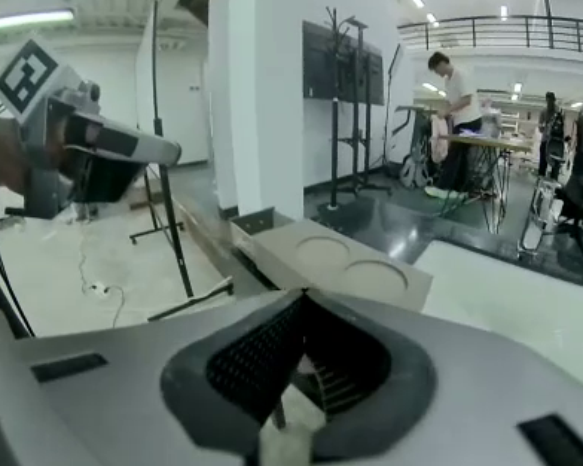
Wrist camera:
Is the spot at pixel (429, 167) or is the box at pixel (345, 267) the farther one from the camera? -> the spot at pixel (429, 167)
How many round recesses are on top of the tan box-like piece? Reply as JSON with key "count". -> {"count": 2}
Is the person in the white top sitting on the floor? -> No, they're standing.
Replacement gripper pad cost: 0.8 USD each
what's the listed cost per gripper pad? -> 0.8 USD each
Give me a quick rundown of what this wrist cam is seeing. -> It's an indoor lab or workshop with white walls, seen past a dark gripper at the bottom of the frame. A tan box-like piece with two round recesses sits just ahead, and a device carrying a black-and-white square marker is at the upper left. In the background there are black stands, a person working at a table and a railing higher up.
